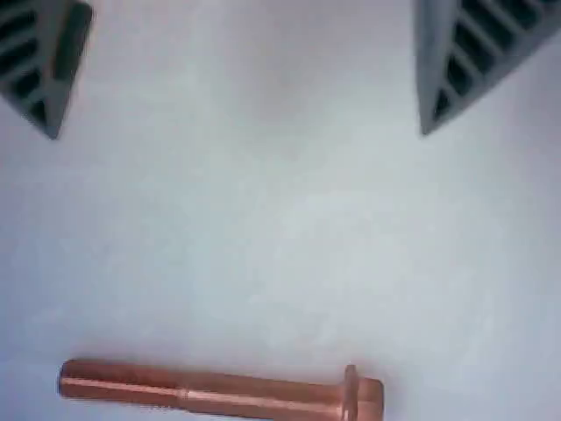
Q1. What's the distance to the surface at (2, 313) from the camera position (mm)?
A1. ~169 mm

